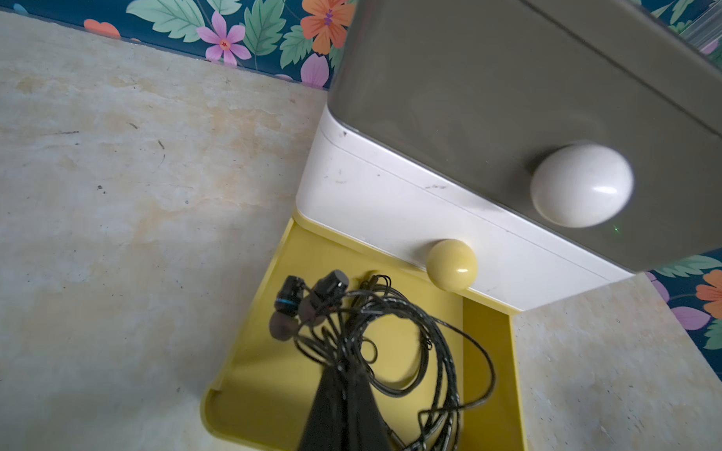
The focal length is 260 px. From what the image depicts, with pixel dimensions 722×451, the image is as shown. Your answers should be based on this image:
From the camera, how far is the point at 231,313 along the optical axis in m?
0.20

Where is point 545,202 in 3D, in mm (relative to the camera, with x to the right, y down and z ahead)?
(70, -8, 105)

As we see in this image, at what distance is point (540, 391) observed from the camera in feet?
0.91

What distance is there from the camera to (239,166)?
0.26 meters

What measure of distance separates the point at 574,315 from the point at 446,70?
0.40 metres

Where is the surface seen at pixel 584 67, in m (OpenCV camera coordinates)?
(0.070, -0.046, 0.087)

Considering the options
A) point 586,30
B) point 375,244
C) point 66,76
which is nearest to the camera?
point 586,30

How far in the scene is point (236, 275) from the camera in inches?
8.24

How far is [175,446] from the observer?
148 mm

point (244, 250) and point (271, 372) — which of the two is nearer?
point (271, 372)

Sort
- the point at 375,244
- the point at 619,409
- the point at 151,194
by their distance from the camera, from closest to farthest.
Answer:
1. the point at 375,244
2. the point at 151,194
3. the point at 619,409

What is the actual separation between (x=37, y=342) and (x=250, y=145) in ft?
0.70

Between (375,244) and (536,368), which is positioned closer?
(375,244)

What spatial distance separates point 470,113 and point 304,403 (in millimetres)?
194

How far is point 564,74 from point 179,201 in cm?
26.0

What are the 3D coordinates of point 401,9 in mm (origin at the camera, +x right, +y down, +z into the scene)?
(12, -63, 83)

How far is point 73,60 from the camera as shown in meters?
0.25

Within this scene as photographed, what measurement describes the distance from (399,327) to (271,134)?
24.0 cm

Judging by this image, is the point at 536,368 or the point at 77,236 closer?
the point at 77,236

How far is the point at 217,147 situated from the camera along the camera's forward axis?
0.26m

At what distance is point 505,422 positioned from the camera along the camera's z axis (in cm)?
18.3

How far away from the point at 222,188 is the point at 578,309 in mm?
467

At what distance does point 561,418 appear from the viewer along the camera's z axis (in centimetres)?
27.1
